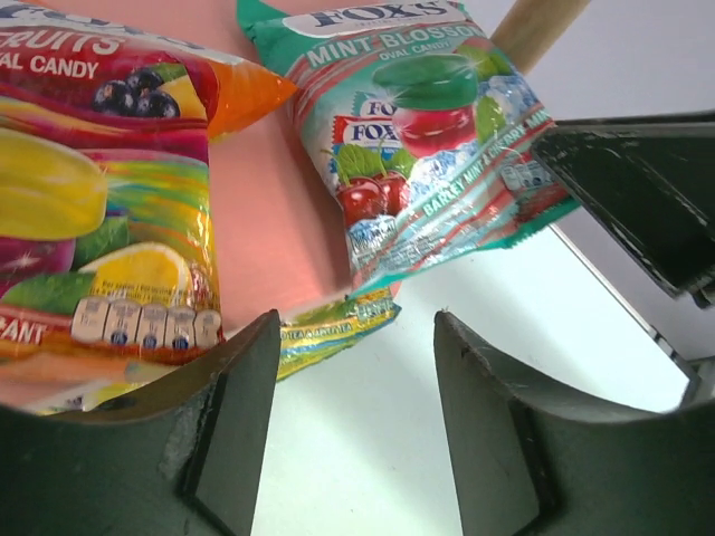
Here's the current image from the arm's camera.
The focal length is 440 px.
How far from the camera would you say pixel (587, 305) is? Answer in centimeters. 51.1 cm
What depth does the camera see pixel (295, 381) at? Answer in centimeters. 35.3 cm
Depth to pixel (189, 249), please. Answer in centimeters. 12.9 cm
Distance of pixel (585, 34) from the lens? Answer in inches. 18.2 in
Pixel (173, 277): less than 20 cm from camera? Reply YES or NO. YES
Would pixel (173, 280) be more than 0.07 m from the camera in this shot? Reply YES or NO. YES
